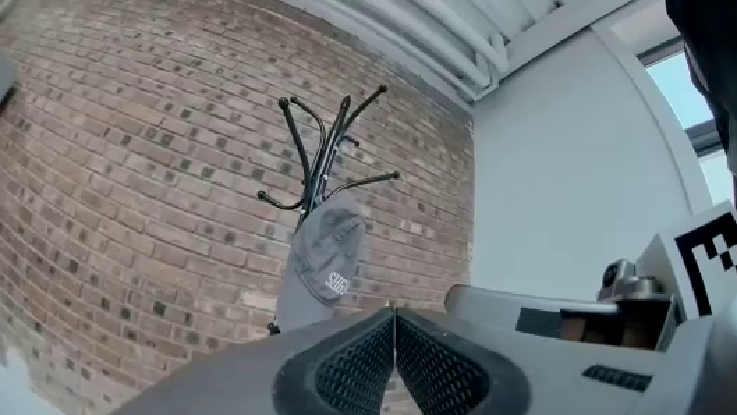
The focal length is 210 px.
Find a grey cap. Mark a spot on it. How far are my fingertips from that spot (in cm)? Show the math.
Where the fingertips would meet: pixel (406, 302), depth ≈ 11.0 cm
Grey cap: pixel (323, 259), depth ≈ 31.4 cm
Ahead = object depth - fingertip depth = 31.4 - 11.0 = 20.4 cm
Right of the fingertips ≈ -11.5 cm
Down from the fingertips ≈ 3.0 cm
Total distance = √(ahead² + right² + down²) = √(20.4² + (-11.5)² + 3.0²) = 23.6 cm
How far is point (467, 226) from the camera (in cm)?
122.6
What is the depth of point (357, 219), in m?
0.361
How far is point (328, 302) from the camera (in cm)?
31.1
